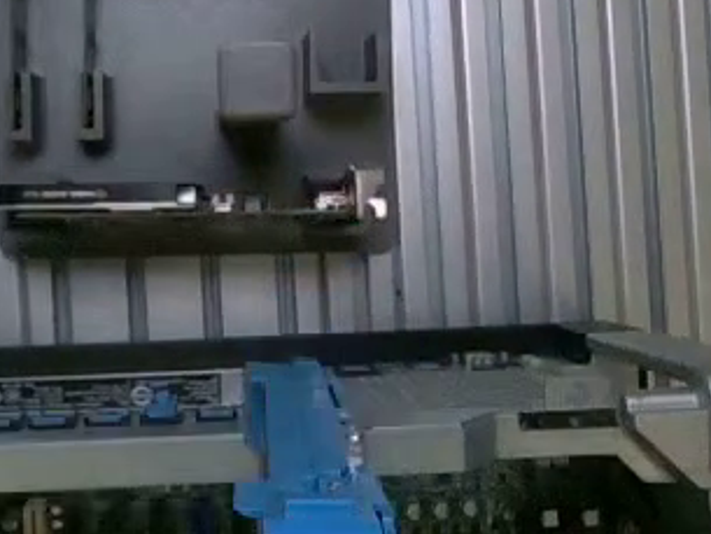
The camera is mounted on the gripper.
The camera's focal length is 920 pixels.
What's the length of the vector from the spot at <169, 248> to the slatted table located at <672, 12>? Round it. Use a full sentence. distance from the spot at <169, 248> to the slatted table located at <672, 12> is roughly 12 inches
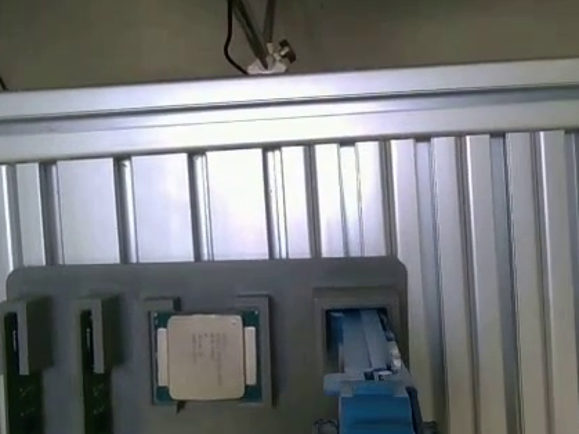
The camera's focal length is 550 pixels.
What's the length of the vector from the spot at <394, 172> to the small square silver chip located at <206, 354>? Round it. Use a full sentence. distance from the spot at <394, 172> to the small square silver chip located at <206, 354> is roughly 5 inches
